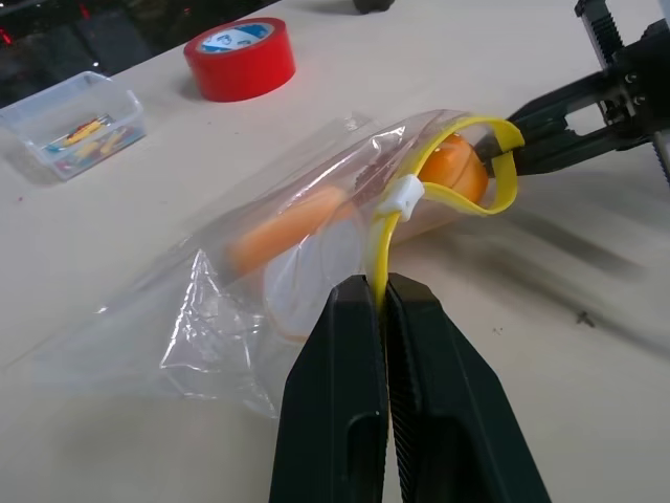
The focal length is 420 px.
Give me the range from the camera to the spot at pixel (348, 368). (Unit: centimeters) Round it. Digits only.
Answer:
6
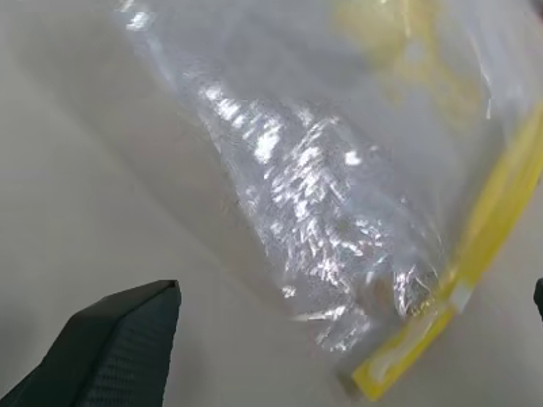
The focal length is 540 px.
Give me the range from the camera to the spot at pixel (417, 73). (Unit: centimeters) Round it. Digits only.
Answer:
25
